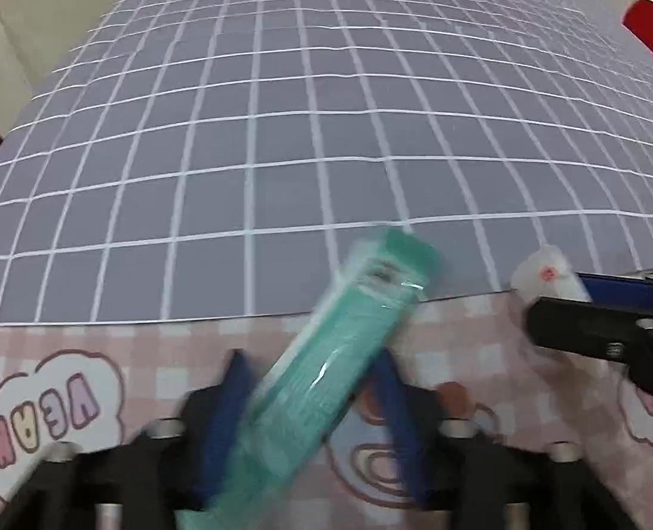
### How much farther away does the point at <161, 199> sit than the point at <334, 343>?
a: 15 mm
b: 7 mm
c: 32 mm
d: 3 mm
c: 32 mm

### Which is at a greater distance from the camera, the point at <167, 277> or the point at <383, 184>?
a: the point at <167, 277>
b: the point at <383, 184>
b: the point at <383, 184>

### Estimate how far from the lens the point at <190, 302> is.
a: 71 mm
b: 135 mm
b: 135 mm

### From the viewpoint of this shot, is the point at <267, 403> under 200 mm away?
a: Yes
b: No
a: Yes

### Report the depth value at the point at <571, 427>.
a: 457 mm
b: 114 mm
c: 57 mm
d: 229 mm
b: 114 mm

### Checking: how far is the point at <383, 184> from the point at <167, 277>?
a: 104 mm
b: 153 mm
a: 104 mm

### Taking depth into account, what's the distance between the point at <267, 403> and the point at <334, 343>?
a: 31 mm
b: 21 mm
c: 46 mm
a: 31 mm

